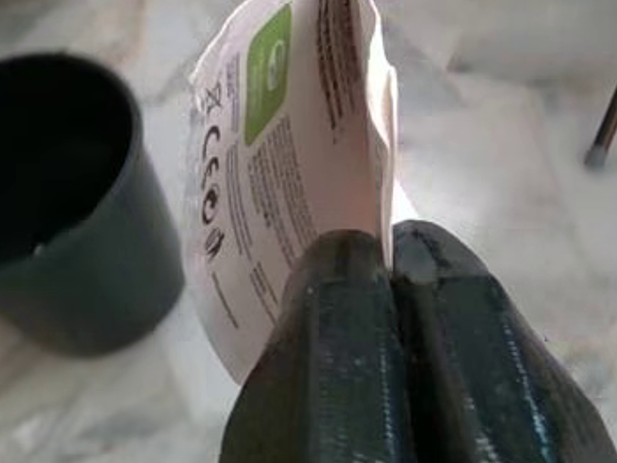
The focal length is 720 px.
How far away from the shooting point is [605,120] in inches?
36.53

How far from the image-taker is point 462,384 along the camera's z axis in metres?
0.062

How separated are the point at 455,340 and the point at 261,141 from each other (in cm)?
8.0

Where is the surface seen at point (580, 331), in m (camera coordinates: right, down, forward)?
(0.321, 0.118, 0.843)

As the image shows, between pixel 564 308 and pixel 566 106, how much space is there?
1.063 feet

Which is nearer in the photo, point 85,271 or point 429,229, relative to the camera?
point 429,229

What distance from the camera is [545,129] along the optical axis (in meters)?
1.005

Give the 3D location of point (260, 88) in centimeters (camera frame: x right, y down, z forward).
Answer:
(-0.9, -2.8, 13.7)

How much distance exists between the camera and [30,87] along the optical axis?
883 millimetres

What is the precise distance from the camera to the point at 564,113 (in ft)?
3.326

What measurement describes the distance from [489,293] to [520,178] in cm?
93.6

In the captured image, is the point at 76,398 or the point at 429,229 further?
the point at 76,398

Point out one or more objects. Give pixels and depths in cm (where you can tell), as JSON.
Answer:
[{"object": "round black plastic bin", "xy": [4, 192]}, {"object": "thin white printed paper wrapper", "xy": [286, 115], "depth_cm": 13.2}]

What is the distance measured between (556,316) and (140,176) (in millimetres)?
512

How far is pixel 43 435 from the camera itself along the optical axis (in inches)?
34.85

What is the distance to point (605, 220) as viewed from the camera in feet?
2.994

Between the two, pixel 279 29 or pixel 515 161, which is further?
pixel 515 161

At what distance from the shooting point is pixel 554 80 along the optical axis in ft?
3.452
